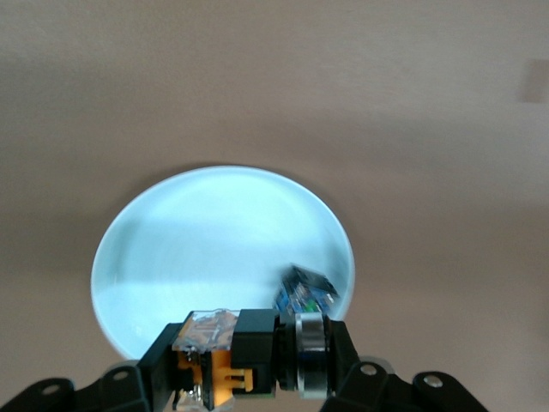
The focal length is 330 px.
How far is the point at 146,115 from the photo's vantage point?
201mm

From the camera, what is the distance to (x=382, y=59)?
21.2 cm

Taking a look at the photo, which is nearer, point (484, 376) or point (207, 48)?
point (207, 48)

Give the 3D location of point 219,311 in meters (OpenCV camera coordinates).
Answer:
(-0.028, 0.049, 0.162)

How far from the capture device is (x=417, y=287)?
0.944 ft

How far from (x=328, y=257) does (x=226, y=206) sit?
8.7 cm

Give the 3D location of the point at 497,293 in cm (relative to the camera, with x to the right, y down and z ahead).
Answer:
(20.5, 7.7, 30.6)

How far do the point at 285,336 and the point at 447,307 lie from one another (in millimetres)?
223

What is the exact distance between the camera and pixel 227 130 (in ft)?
0.697

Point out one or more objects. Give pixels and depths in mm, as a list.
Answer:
- orange switch [225, 361]: 131 mm

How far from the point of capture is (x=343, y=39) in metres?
0.204

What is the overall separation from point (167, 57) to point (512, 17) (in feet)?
0.727

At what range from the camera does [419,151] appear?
0.241 meters

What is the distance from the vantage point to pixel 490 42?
0.719ft

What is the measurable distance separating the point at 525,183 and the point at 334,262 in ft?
0.554

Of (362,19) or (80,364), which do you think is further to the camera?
(80,364)

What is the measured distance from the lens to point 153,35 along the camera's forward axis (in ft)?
0.609

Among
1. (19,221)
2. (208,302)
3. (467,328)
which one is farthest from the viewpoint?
(467,328)
